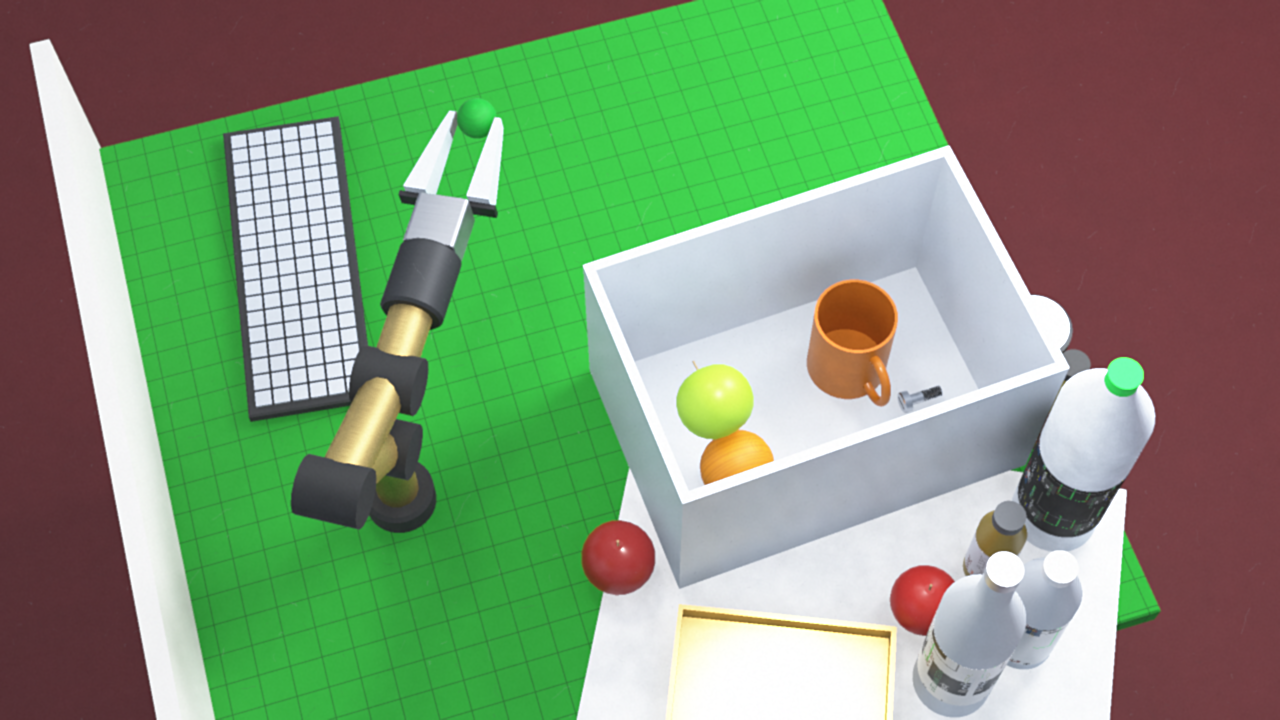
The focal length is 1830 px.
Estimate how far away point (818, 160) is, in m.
2.048
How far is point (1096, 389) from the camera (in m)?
1.604
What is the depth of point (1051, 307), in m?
1.837
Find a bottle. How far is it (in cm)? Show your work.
Position in the image: (971, 639)
Edge pixels: (934, 616), (1013, 650)
Size in the image = √((1013 − 934)² + (650 − 616)²) = 86 px
True size ≈ 7.3 cm
Depth = focal length × true size ÷ size in the image = 1830 × 7.3 ÷ 86 = 155.3 cm
